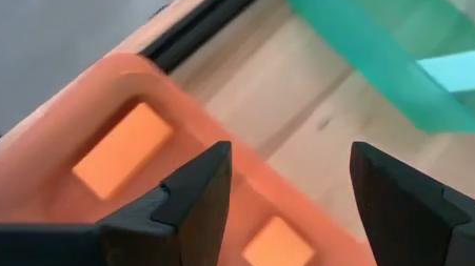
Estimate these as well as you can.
Input: If the goal is to get the orange bin at pixel 30,189 nearer the photo's vertical midline, should I tap its right or left side?
a: left
b: right
Output: a: left
Input: Gust hitting the orange bin at pixel 30,189 on its outward-facing side: would it move left or right in the photo?
a: right
b: left
Output: a: right
Input: Pulling the orange block at pixel 119,155 to centre it in the picture: is the leading edge its right or left side?
a: left
b: right
Output: b: right
Input: Which way, left or right, should the robot turn its wrist to bring the orange block at pixel 119,155 to the middle of the picture?
a: right
b: left
Output: b: left
